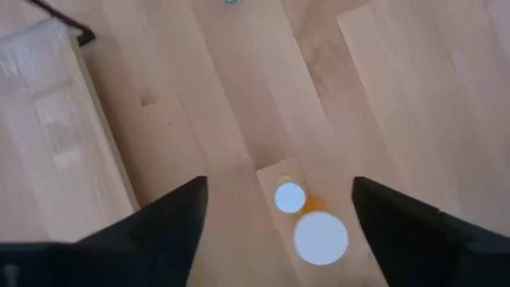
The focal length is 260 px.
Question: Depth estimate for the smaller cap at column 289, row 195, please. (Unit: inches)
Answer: about 8.8in

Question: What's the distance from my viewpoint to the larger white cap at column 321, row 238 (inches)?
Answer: about 8.6in

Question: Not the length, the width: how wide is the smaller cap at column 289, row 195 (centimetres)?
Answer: about 2.6cm

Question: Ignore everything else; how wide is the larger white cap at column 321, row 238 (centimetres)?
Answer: about 4.5cm

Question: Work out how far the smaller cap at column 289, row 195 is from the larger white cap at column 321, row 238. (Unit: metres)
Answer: about 0.045m

